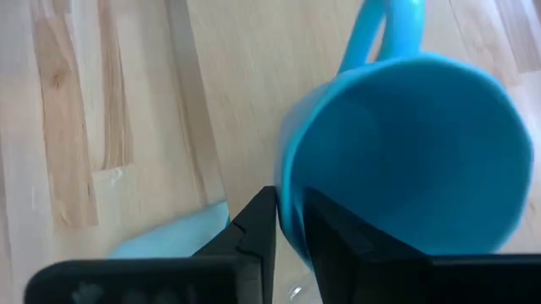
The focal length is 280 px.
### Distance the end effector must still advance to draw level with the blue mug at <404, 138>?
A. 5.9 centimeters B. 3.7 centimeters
B

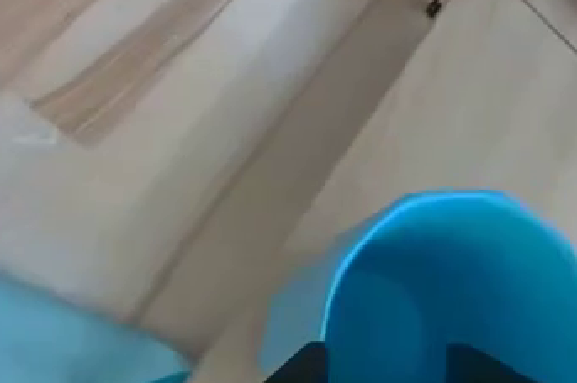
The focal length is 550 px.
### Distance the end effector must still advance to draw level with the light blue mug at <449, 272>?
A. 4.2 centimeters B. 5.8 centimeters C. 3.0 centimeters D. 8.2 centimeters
D

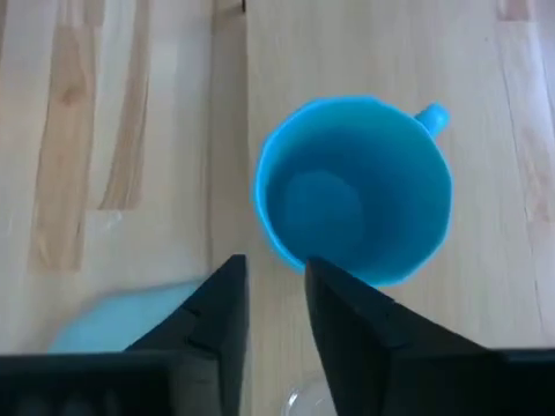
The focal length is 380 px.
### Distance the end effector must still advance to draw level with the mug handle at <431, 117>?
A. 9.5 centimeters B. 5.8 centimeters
A

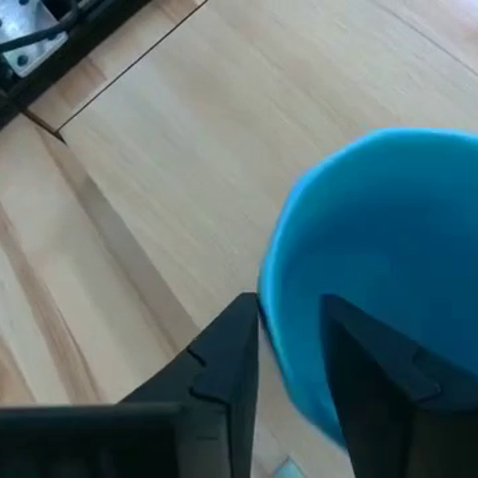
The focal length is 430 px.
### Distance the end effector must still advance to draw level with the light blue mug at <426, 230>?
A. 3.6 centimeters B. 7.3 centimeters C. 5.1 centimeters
A

